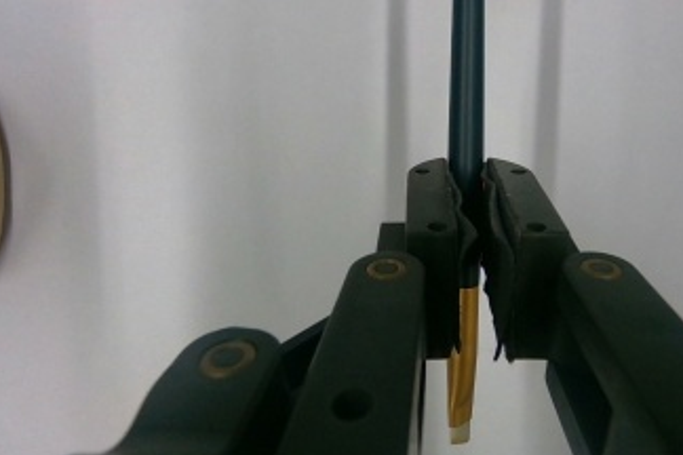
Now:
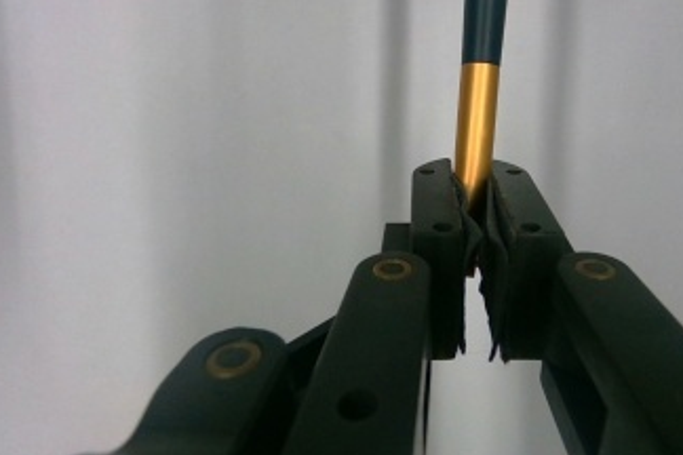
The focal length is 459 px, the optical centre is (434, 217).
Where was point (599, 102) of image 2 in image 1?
[634, 188]
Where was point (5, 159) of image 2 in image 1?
[93, 217]
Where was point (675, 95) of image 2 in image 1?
out of view
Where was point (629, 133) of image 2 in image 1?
[660, 218]
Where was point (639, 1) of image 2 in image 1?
[679, 94]
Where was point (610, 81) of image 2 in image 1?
[645, 169]
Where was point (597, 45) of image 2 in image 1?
[635, 134]
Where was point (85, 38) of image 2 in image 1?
[164, 113]
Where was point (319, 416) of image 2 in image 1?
on the gripper
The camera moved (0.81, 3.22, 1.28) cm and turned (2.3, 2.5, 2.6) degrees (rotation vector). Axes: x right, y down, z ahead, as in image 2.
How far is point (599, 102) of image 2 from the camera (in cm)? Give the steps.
Match in image 1: (634, 188)
Lens distortion: small
Without the rotation = (634, 188) rotated by (-2.3, -2.5, -2.6) degrees = (609, 198)
Disparity in y = 198 - 102 = 96 px
Pixels from centre = 198 - 217 = -19 px
Depth = (focal length * move down - pixels from centre * move ahead) / disparity = (459 * 3.22 - (-19) * 1.28) / 96 = (1477.98 - (-24.32)) / 96 = 1502.3 / 96 = 15.6 cm
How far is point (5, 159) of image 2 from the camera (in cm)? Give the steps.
Match in image 1: (93, 217)
Lens distortion: small
Without the rotation = (93, 217) rotated by (-2.3, -2.5, -2.6) degrees = (61, 252)
Disparity in y = 252 - 159 = 93 px
Pixels from centre = 252 - 217 = 35 px
Depth = (focal length * move down - pixels from centre * move ahead) / disparity = (459 * 3.22 - 35 * 1.28) / 93 = (1477.98 - 44.8) / 93 = 1433.18 / 93 = 15.4 cm
